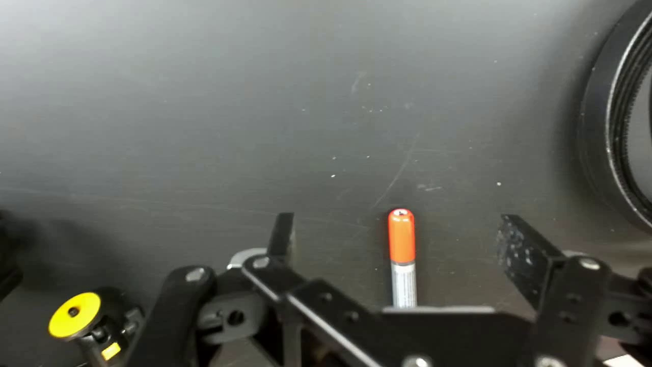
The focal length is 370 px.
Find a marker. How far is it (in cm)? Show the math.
Location: (402, 242)
Opposite edges: (389, 258), (415, 257)
Size in pixels = sqrt((415 - 389)^2 + (258 - 257)^2) = 26 px
Real size ≈ 1.8 cm
Depth = focal length * real size / size in pixels = 370 * 1.8 / 26 = 25.6 cm
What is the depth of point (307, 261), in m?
0.29
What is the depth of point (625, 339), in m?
0.12
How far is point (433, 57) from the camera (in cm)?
24.4
